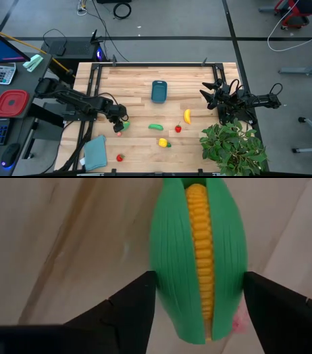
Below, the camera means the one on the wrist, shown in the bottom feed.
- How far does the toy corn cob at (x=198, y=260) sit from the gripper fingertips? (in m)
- It measures 0.018 m.
